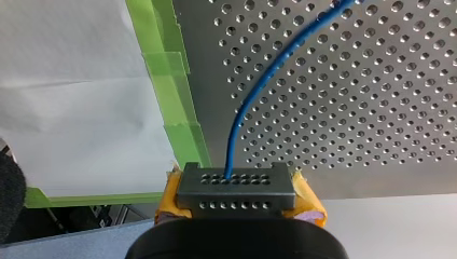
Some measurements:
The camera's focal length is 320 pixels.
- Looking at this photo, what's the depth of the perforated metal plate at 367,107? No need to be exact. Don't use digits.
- Thirty-four centimetres
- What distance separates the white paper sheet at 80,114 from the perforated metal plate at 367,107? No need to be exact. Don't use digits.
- Thirty-three centimetres
